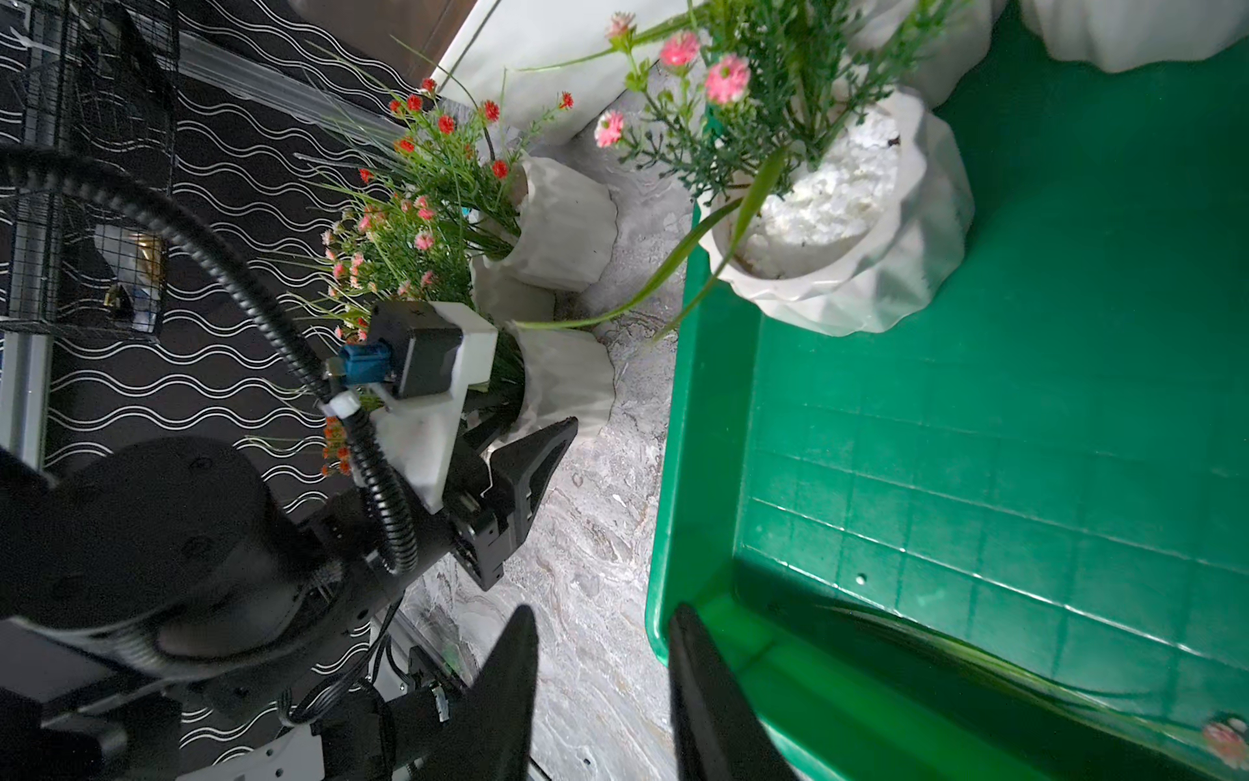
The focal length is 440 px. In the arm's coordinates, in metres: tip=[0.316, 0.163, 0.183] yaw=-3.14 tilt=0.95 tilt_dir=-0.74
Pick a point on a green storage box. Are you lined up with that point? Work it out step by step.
Green storage box: pixel (986, 470)
Going straight down, the gripper lands at: (861, 528)
Error right in the picture ~ 0.049 m
Error up in the picture ~ 0.029 m
Picture right, in the arm's axes = (cos(yaw), sin(yaw)) = (cos(-3.14), sin(-3.14)) = (-1.000, -0.002)
Picture up, in the arm's axes = (-sin(yaw), cos(yaw)) = (0.002, -1.000)
Move = error right * picture right + error up * picture up = 0.049 * (-1.000, -0.002) + 0.029 * (0.002, -1.000) = (-0.049, -0.029) m
Goal = tip + move = (0.316, 0.163) + (-0.049, -0.029) = (0.267, 0.134) m
Distance to move = sqrt((-0.049)**2 + (-0.029)**2) = 0.057 m
Lined up (within 0.02 m)? 0.057 >= 0.02, so no
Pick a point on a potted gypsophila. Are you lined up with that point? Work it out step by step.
Potted gypsophila: pixel (787, 131)
Going straight down, the gripper lands at: (861, 528)
Error right in the picture ~ 0.016 m, after correcting for the viewing angle (in raw pixels, the point is left of the landing spot)
Error up in the picture ~ 0.134 m
Picture right, in the arm's axes = (cos(yaw), sin(yaw)) = (cos(-3.14), sin(-3.14)) = (-1.000, -0.002)
Picture up, in the arm's axes = (-sin(yaw), cos(yaw)) = (0.002, -1.000)
Move = error right * picture right + error up * picture up = 0.016 * (-1.000, -0.002) + 0.134 * (0.002, -1.000) = (-0.016, -0.134) m
Goal = tip + move = (0.316, 0.163) + (-0.016, -0.134) = (0.300, 0.029) m
Distance to move = sqrt((-0.016)**2 + (-0.134)**2) = 0.135 m
Lined up (within 0.02 m)? 0.135 >= 0.02, so no
